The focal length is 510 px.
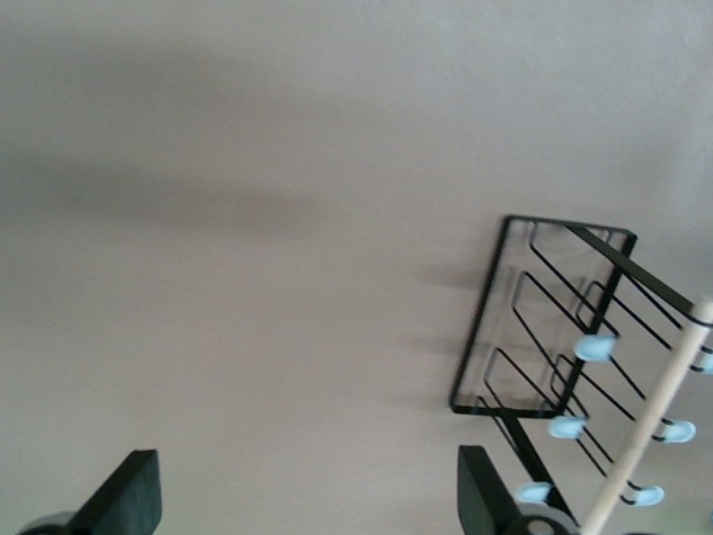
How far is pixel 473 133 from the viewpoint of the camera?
0.43 meters

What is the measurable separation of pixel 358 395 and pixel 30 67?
0.42 m

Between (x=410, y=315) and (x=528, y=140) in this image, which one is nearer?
(x=528, y=140)

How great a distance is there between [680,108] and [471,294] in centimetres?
24.5

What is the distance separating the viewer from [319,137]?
1.384 ft

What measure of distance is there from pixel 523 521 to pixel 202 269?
398mm

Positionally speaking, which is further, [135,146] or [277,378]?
[277,378]

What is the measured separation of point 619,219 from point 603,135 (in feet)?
0.28

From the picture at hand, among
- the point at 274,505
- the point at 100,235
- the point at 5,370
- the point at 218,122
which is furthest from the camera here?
the point at 274,505

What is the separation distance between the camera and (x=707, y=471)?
0.66 metres

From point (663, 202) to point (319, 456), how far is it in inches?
17.47

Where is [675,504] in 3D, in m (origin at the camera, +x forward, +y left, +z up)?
(0.686, -0.426, -0.316)

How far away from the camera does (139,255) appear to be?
44.9 centimetres

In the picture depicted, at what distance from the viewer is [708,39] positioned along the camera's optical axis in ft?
1.39

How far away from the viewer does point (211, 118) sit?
40.6 centimetres

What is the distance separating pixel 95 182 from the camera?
41.6 centimetres

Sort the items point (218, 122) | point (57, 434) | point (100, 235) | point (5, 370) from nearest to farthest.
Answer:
point (218, 122), point (100, 235), point (5, 370), point (57, 434)

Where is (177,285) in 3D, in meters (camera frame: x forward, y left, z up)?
(0.465, 0.166, -0.016)

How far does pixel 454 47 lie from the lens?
0.40m

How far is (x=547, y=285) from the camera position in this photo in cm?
50.9

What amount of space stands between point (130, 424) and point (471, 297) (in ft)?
1.24

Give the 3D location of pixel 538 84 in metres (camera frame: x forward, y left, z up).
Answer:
(0.424, -0.151, 0.152)

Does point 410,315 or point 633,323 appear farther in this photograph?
point 633,323
